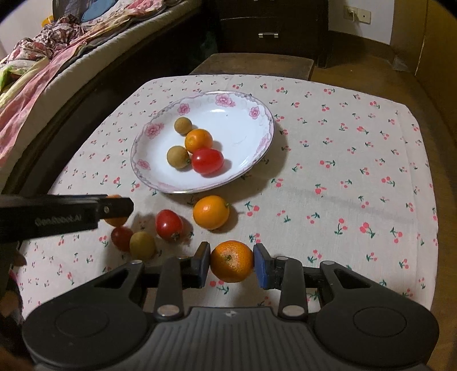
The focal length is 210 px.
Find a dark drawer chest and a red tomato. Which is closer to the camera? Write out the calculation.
Dark drawer chest: pixel (268, 28), depth ≈ 73.9 cm
Red tomato: pixel (207, 160), depth ≈ 22.7 cm
Compare the depths: 22.7 < 73.9
Closer: red tomato
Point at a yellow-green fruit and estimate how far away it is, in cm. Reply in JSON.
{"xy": [142, 245], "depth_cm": 19.9}
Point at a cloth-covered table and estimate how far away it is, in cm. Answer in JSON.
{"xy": [357, 171], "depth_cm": 21.7}
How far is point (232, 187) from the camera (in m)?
0.238
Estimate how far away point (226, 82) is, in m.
0.360
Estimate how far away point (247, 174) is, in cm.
24.3
